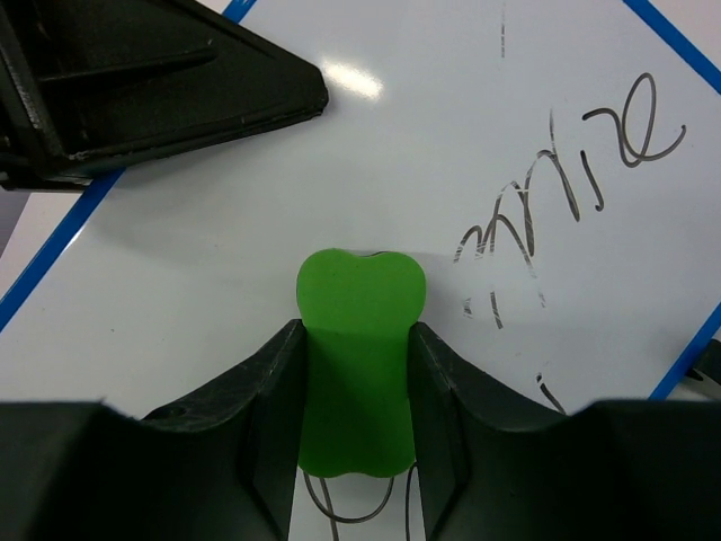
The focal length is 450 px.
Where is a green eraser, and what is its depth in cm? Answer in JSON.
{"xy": [358, 303], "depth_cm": 13.7}
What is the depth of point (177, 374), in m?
0.156
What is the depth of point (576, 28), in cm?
15.7
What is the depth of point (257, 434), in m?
0.077
